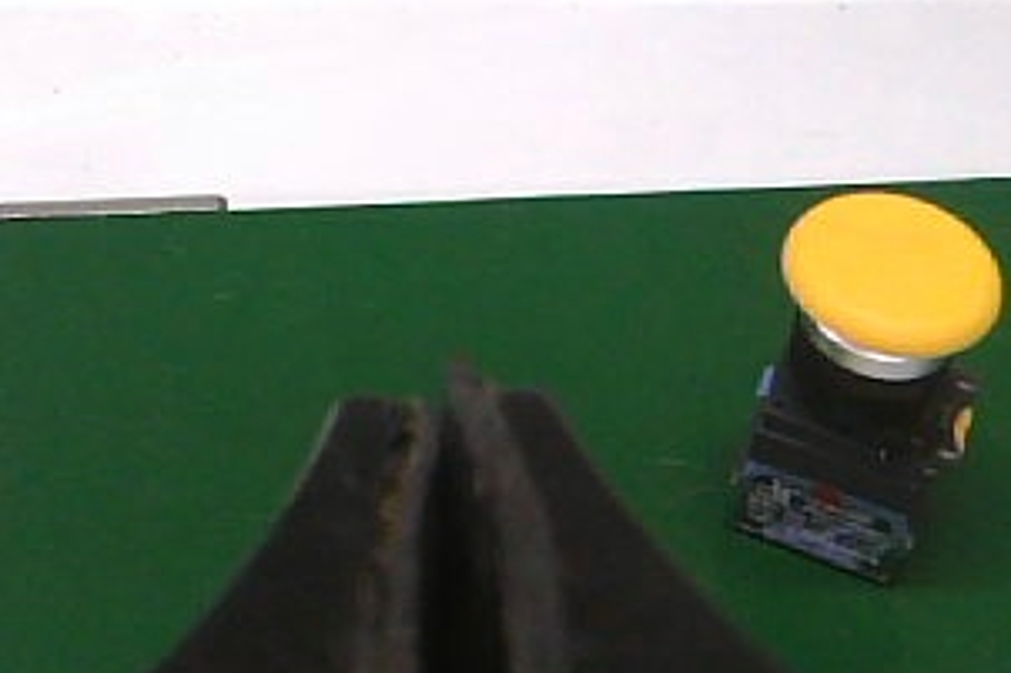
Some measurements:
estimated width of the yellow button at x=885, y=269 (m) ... 0.04
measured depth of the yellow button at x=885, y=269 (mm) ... 303
